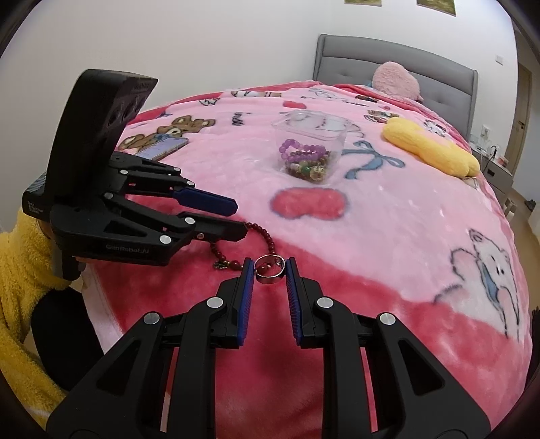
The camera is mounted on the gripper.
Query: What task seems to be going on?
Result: Two grippers seem to be handling a dark red beaded string, perhaps to put it in the clear container.
Query: how far away is the phone at 164,147 from the camera in this shot
[centimetres]
Result: 35.5 centimeters
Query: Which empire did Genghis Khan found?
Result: Genghis Khan founded the Mongol Empire.
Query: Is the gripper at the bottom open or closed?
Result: It is partly open, with a gap between its fingertips.
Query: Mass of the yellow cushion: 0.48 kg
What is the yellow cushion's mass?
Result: The yellow cushion's mass is 0.48 kg.
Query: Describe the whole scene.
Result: Two black grippers are over a bed with a pink, red and white patterned cover, near a string of dark red beads. A clear container with purple beads inside sits further back. Beyond it are a yellow cushion, a round pink cushion and a grey headboard.
